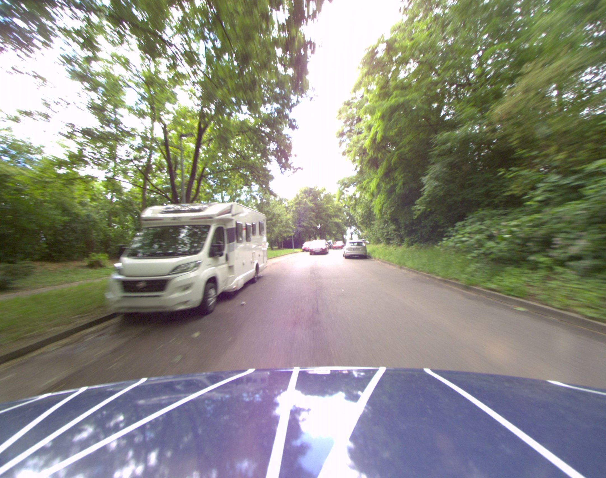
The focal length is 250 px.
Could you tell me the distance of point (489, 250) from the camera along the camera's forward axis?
6.99 m

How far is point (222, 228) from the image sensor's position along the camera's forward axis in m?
6.65

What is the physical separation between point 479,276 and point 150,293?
339 inches

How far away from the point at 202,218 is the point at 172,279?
5.59ft

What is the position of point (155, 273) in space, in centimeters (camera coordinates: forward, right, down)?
(486, -288, 67)

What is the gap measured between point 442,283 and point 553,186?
3.77 meters

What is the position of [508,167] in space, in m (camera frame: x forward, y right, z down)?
(10.32, 8.11, -2.83)

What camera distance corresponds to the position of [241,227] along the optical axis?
780 cm

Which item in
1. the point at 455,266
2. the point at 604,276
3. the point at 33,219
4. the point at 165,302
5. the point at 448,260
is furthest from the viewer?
the point at 33,219

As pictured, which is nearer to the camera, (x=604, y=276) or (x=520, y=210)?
(x=604, y=276)

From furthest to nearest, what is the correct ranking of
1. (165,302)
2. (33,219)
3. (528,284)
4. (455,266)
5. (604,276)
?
(33,219) → (455,266) → (528,284) → (604,276) → (165,302)

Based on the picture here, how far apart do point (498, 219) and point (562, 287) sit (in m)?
3.66

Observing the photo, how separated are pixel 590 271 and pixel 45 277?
66.5 ft

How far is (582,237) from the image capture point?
591 cm

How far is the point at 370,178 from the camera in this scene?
20481 millimetres

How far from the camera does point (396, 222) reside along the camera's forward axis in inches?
731

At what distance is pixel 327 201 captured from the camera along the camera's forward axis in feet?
184

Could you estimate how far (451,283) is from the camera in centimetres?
797

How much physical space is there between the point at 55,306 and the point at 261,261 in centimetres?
634

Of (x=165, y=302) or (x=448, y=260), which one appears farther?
(x=448, y=260)

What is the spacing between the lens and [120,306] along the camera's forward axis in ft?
15.9

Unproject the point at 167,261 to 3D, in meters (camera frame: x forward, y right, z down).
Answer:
(5.24, -2.86, 0.47)

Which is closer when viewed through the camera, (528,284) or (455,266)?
(528,284)
